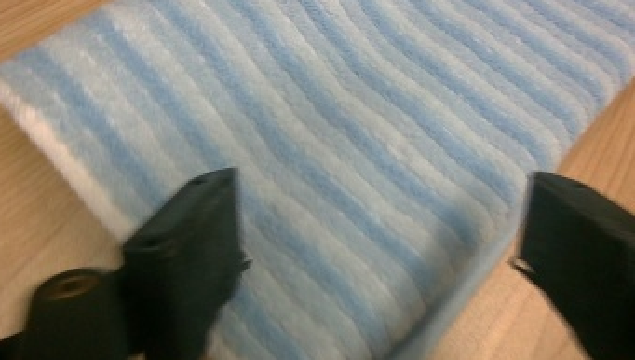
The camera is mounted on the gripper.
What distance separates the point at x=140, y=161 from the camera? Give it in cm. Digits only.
9.6

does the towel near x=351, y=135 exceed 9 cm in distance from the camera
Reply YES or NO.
YES

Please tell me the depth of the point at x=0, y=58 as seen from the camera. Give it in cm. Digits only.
14.4

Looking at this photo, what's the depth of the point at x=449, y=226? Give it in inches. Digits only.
3.8

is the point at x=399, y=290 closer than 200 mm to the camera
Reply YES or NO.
YES

